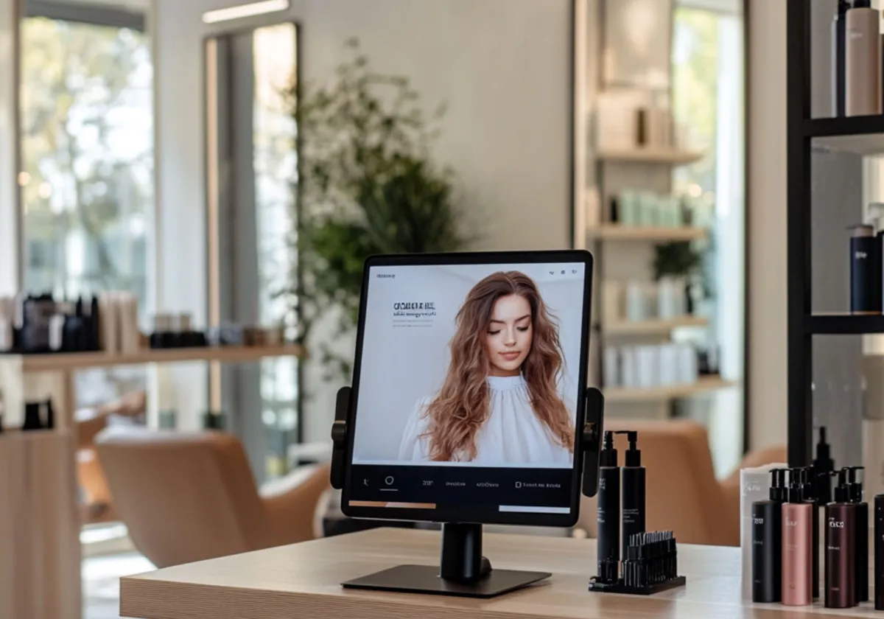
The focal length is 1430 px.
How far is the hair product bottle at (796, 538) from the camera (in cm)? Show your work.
Edges: (796, 474), (796, 606)
Actual size ≈ 17.3 cm
Size in pixels = 606 − 474 = 132 px
Depth = focal length × actual size ÷ size in pixels = 1430 × 17.3 ÷ 132 = 187.4 cm
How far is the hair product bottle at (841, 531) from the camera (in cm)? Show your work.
Edges: (841, 470), (840, 608)
Actual size ≈ 17.9 cm
Size in pixels = √((841 − 840)² + (608 − 470)²) = 138 px
Depth = focal length × actual size ÷ size in pixels = 1430 × 17.9 ÷ 138 = 185.5 cm
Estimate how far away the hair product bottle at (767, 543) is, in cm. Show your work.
Edges: (772, 469), (764, 602)
Actual size ≈ 17.7 cm
Size in pixels = √((772 − 764)² + (602 − 469)²) = 133 px
Depth = focal length × actual size ÷ size in pixels = 1430 × 17.7 ÷ 133 = 190.3 cm
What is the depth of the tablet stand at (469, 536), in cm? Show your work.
Edges: (348, 588), (598, 389)
Actual size ≈ 45.6 cm
Size in pixels = √((598 − 348)² + (588 − 389)²) = 320 px
Depth = focal length × actual size ÷ size in pixels = 1430 × 45.6 ÷ 320 = 203.8 cm
